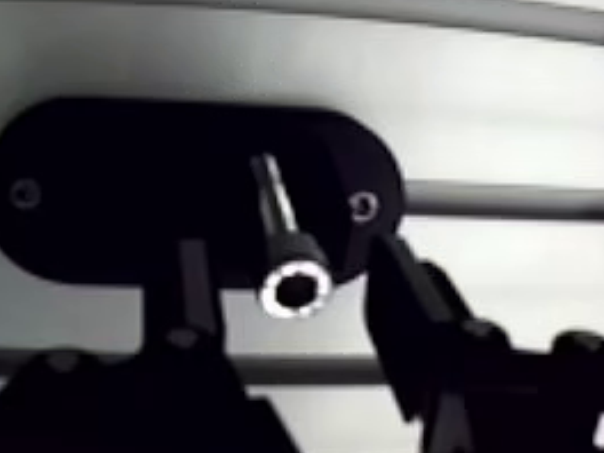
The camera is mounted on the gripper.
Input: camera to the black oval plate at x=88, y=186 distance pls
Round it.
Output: 20 cm
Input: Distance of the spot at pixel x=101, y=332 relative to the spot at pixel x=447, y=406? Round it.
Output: 12 cm
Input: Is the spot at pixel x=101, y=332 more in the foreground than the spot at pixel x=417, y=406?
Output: No
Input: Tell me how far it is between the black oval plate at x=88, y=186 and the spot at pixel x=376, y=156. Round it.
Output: 7 cm
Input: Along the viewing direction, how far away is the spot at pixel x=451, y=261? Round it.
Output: 24 cm
